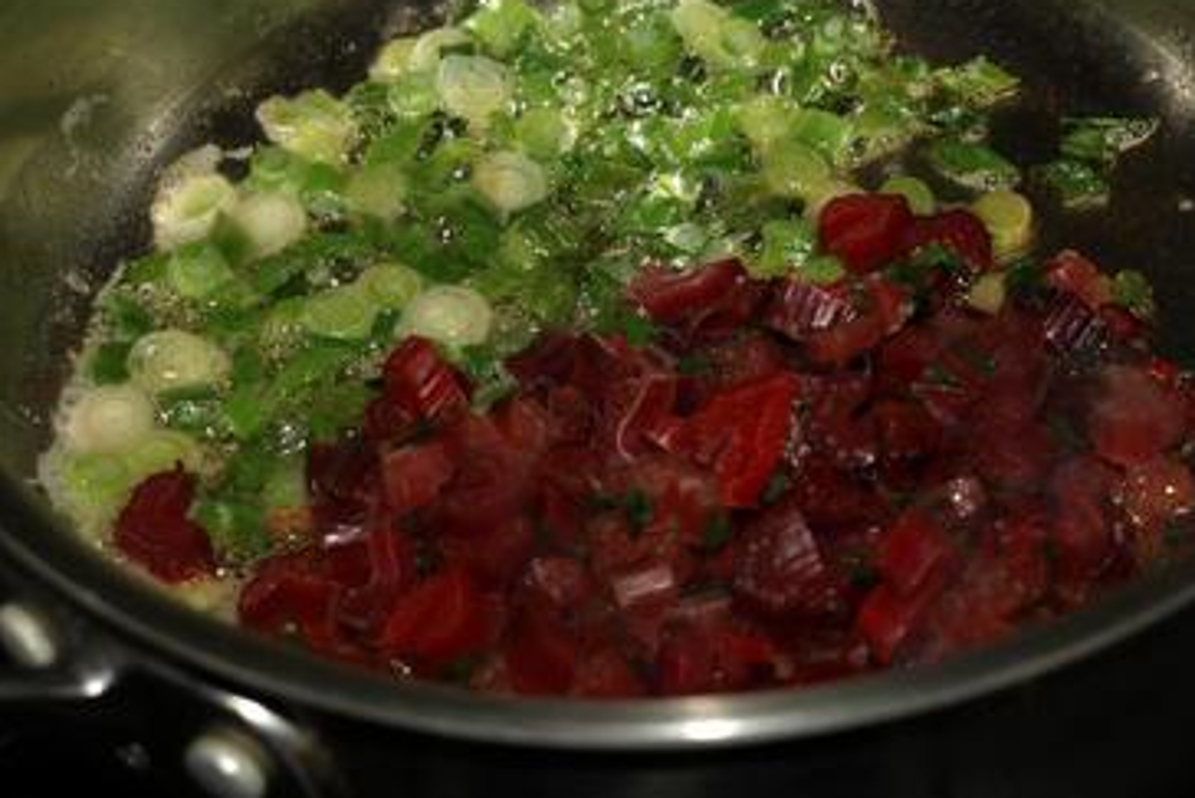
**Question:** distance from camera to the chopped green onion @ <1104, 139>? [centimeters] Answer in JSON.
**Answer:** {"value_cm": 48.2}

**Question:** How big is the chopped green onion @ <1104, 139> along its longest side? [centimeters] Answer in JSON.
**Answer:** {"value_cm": 1.5}

